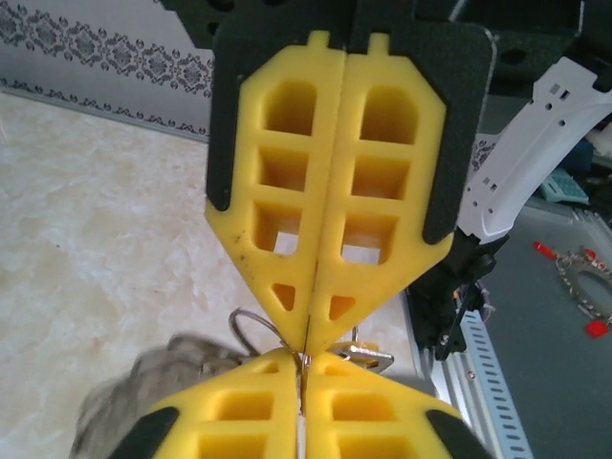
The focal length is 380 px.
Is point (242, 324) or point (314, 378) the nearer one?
Point (314, 378).
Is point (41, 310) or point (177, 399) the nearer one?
Point (177, 399).
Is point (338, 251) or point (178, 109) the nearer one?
Point (338, 251).
